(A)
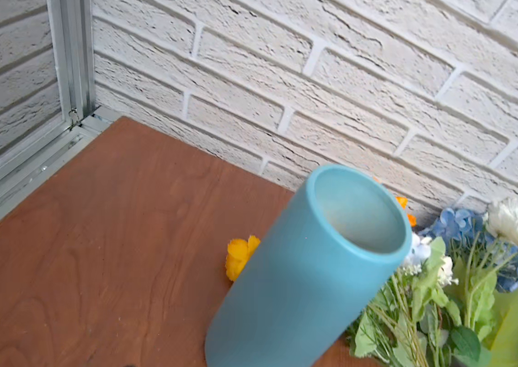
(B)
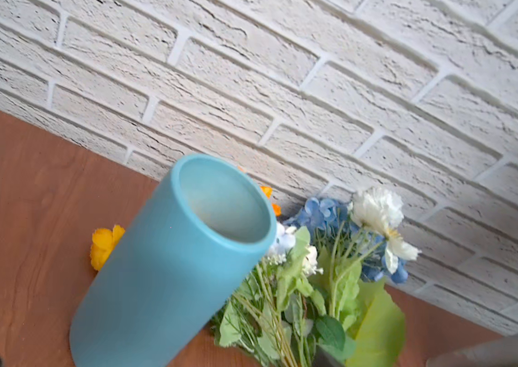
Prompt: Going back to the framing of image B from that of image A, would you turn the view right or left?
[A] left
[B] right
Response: B

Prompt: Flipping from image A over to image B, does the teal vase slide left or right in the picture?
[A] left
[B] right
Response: A

